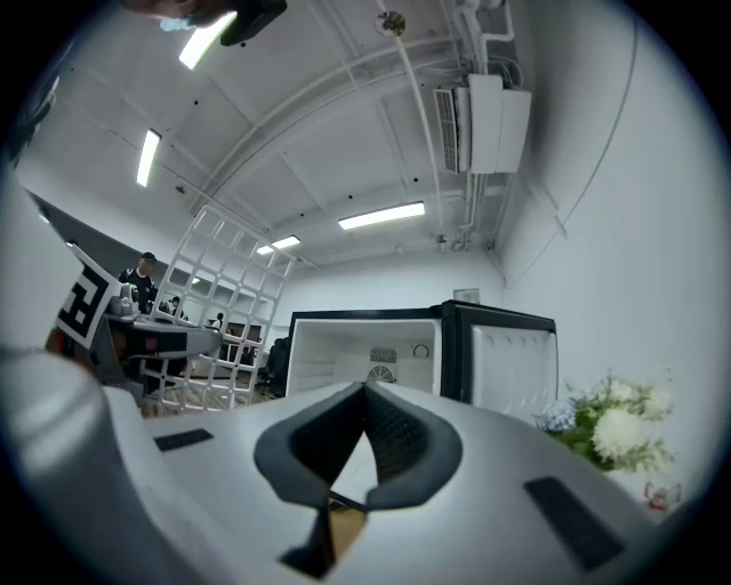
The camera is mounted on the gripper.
<question>please estimate depth for point (449,384)</question>
<answer>23 centimetres</answer>
<question>Give the pixel coordinates of a fridge.</question>
<answer>(371,359)</answer>
